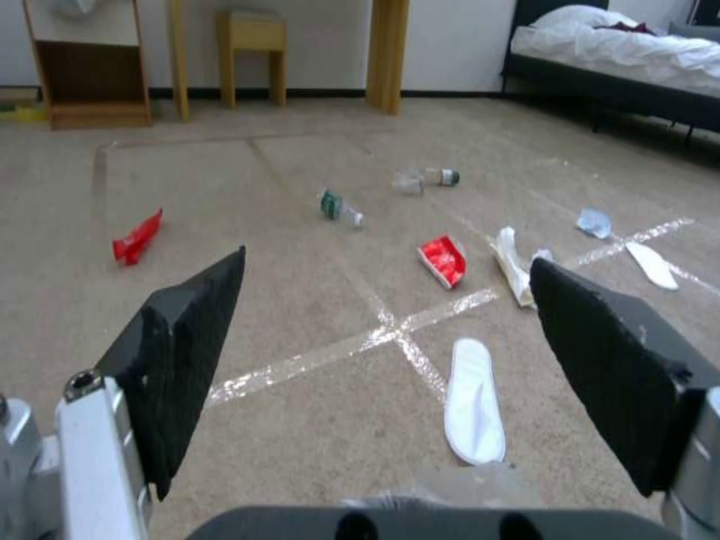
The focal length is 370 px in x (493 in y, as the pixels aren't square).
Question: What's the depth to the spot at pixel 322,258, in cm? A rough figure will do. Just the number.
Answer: 105

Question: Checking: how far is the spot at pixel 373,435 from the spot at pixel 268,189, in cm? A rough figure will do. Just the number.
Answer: 92

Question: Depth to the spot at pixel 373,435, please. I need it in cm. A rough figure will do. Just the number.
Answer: 64

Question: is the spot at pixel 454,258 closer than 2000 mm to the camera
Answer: Yes.

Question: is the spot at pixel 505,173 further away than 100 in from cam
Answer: No.

